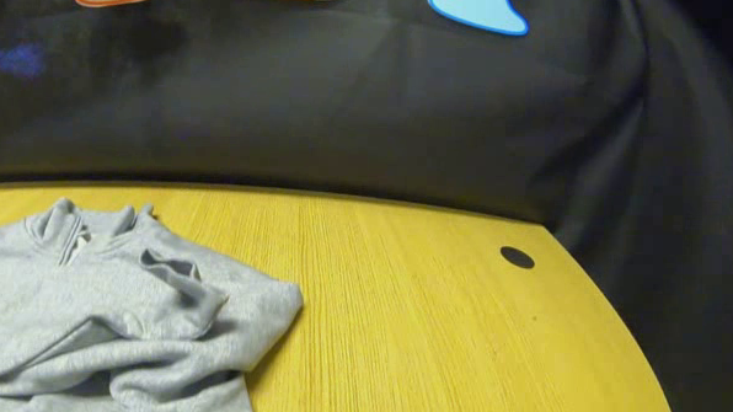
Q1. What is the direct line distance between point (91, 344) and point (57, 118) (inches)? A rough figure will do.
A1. Roughly 19 inches.

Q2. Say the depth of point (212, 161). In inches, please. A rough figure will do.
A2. Roughly 22 inches.

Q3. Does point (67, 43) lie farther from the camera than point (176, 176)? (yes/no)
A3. No.

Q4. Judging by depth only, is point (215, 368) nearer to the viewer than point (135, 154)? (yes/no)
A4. Yes.

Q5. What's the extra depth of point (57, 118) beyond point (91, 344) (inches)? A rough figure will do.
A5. Roughly 11 inches.

